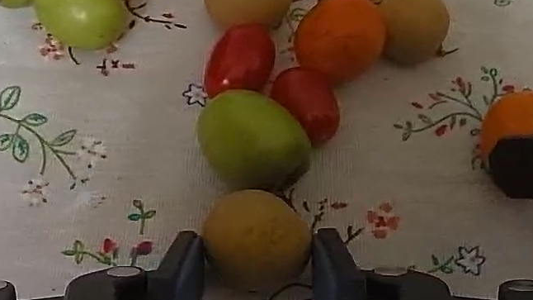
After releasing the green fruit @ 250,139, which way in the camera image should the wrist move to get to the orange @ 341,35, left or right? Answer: right
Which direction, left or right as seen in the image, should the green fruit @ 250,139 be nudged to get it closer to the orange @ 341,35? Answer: right
